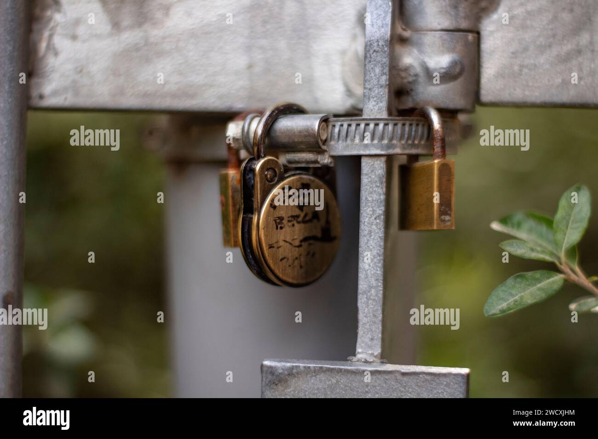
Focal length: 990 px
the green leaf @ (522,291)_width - 1.1 cm.
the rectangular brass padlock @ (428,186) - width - 1.9 cm.
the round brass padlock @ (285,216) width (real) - 3.6 cm.
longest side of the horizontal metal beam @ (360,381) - 6.7 cm.
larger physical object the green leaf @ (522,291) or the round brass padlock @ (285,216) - The round brass padlock.
